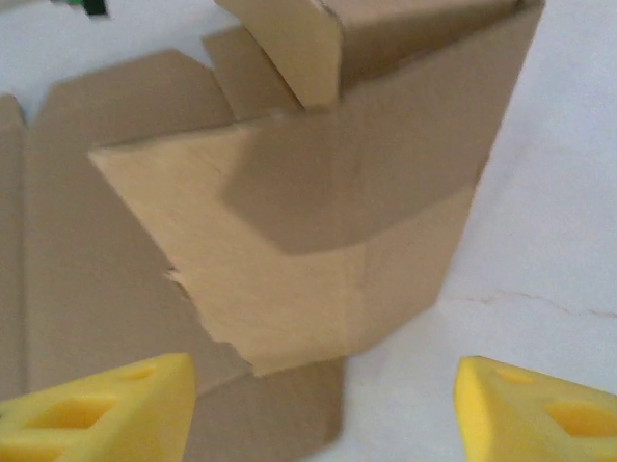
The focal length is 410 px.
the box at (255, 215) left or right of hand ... left
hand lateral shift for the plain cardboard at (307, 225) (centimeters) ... left 0.5
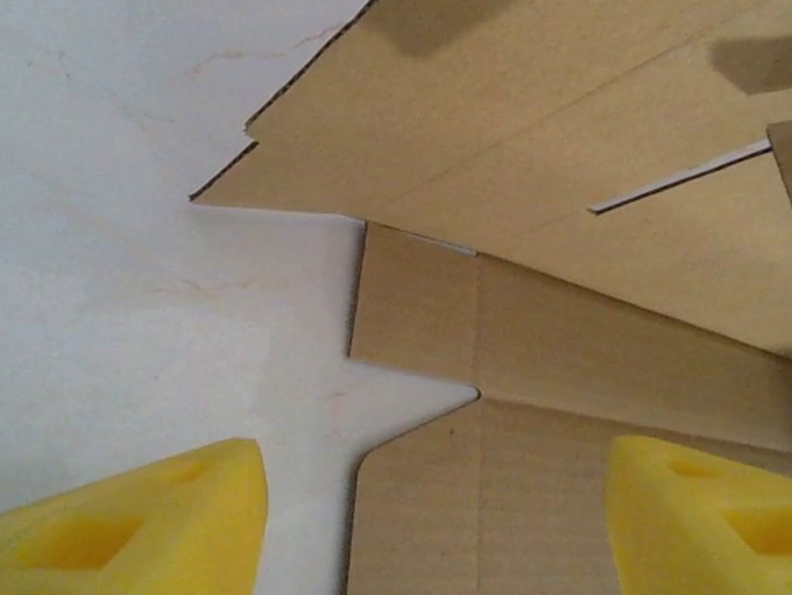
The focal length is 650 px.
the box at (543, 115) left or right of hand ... right
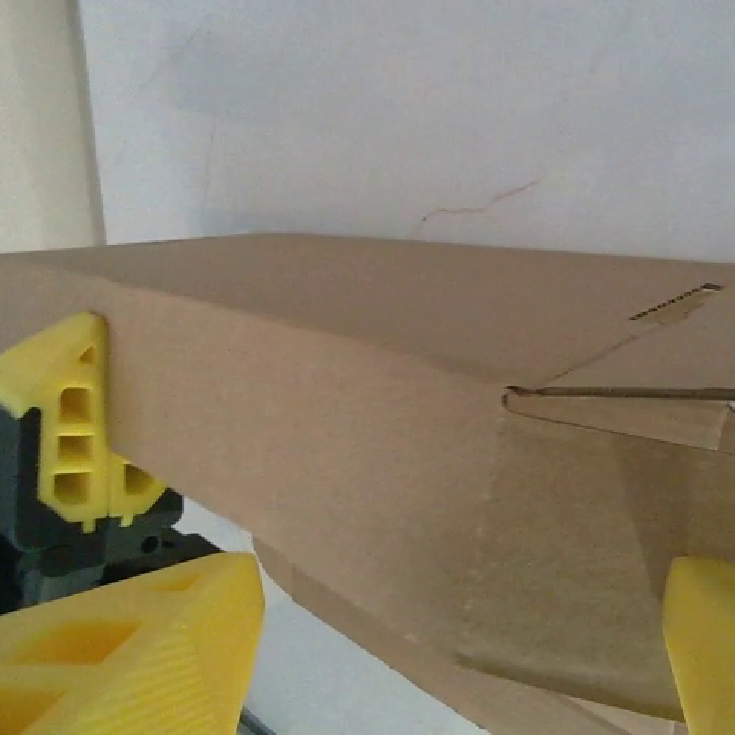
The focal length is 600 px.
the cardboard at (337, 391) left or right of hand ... left
